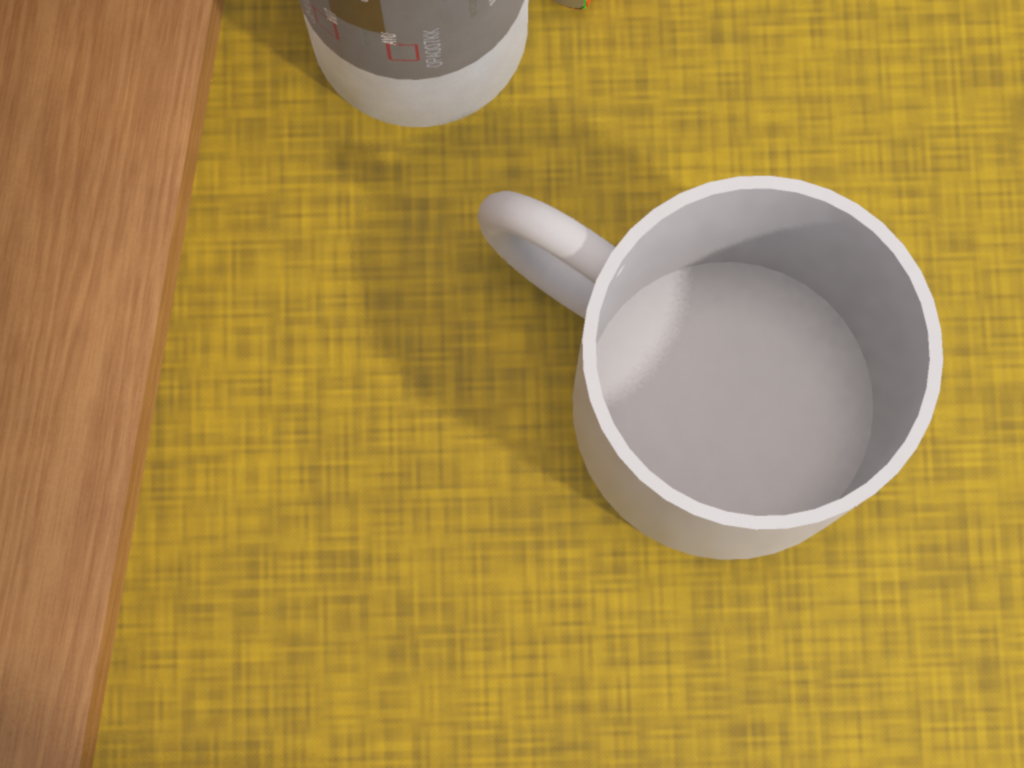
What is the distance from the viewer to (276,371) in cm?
53.5

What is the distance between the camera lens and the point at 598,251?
47.1 cm

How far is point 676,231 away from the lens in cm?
48.7

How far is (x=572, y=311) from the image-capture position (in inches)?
21.16

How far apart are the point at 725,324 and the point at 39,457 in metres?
0.182

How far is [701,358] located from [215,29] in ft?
0.522

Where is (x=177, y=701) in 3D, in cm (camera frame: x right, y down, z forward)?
(-8.7, 8.2, 52.0)

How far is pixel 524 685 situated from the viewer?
0.520 metres

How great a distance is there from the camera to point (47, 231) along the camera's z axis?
0.525m

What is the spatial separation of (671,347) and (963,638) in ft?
0.352

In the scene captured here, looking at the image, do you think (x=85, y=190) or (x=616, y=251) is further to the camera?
(x=85, y=190)

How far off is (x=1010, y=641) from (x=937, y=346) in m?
0.105

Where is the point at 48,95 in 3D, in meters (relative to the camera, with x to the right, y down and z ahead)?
(-0.123, -0.076, 0.531)

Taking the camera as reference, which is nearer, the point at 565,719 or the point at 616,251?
the point at 616,251

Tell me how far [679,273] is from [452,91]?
77 mm

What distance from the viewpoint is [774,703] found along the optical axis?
0.519 metres

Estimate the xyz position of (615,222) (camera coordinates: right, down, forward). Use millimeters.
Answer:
(28, -44, 542)

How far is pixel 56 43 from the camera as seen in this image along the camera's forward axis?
0.534 m

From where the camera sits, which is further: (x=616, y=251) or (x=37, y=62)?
(x=37, y=62)

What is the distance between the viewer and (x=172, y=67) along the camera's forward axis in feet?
1.748

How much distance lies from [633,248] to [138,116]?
0.486ft
